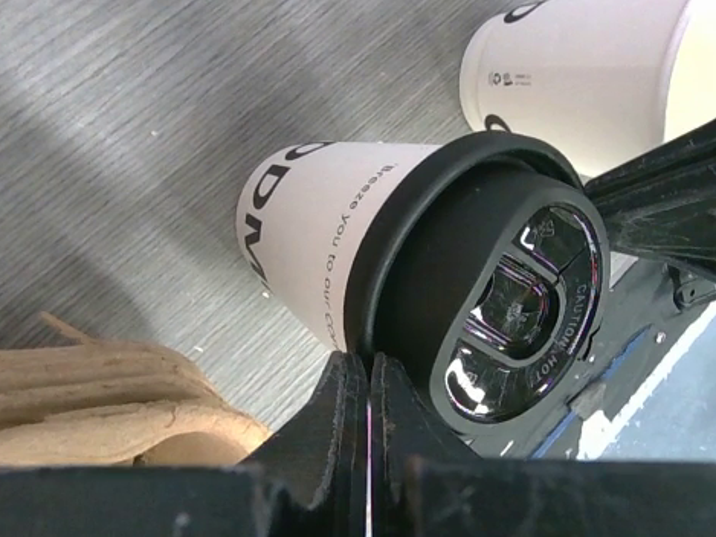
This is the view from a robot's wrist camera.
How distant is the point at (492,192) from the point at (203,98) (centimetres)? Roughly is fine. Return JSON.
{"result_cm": 12}

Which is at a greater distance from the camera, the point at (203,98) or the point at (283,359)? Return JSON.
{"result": "point at (283,359)"}

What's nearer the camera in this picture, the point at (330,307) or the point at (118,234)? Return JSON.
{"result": "point at (330,307)"}

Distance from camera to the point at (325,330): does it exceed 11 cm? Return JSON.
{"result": true}

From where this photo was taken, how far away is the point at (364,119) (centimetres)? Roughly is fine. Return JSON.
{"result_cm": 25}

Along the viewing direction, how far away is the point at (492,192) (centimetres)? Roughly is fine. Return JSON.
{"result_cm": 14}

